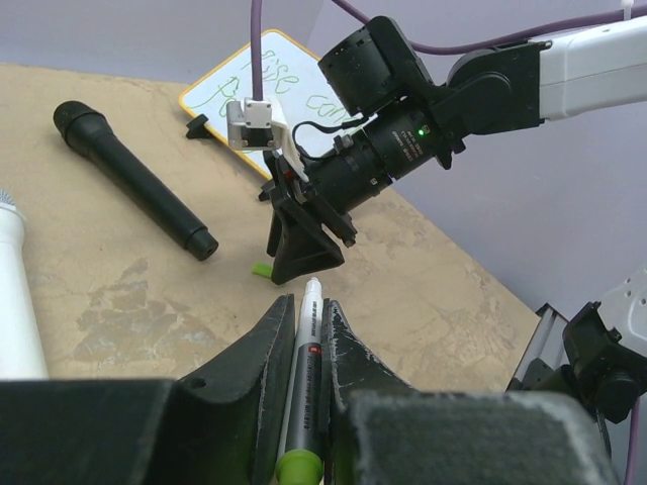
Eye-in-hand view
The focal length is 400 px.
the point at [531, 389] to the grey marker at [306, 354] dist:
46 centimeters
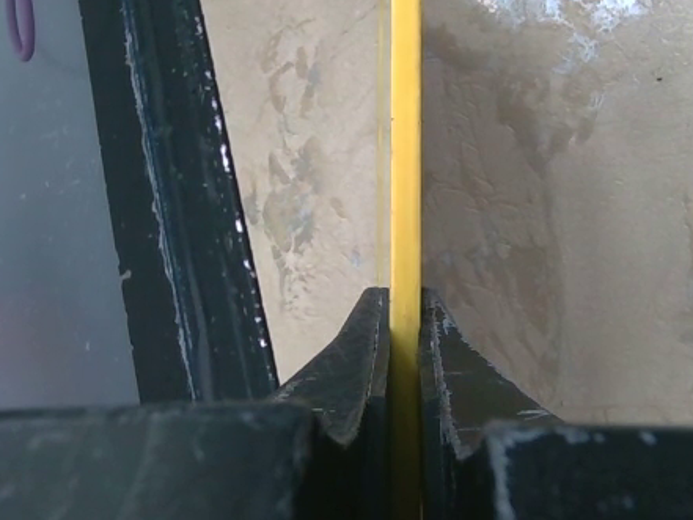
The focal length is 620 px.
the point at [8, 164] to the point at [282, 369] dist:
32 centimeters
